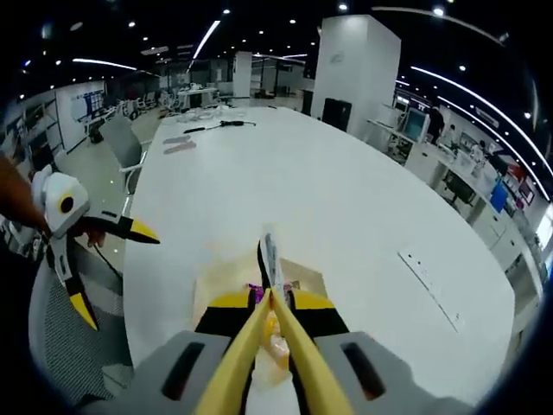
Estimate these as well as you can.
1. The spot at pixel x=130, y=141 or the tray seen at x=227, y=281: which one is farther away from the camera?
The spot at pixel x=130, y=141
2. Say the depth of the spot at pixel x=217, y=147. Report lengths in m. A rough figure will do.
About 0.70m
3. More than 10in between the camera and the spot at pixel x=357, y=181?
Yes
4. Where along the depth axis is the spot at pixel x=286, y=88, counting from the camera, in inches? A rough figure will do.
About 218in
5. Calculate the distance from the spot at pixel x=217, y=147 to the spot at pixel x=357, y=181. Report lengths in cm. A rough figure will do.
About 56cm
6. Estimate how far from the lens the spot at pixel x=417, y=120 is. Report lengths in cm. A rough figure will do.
About 146cm
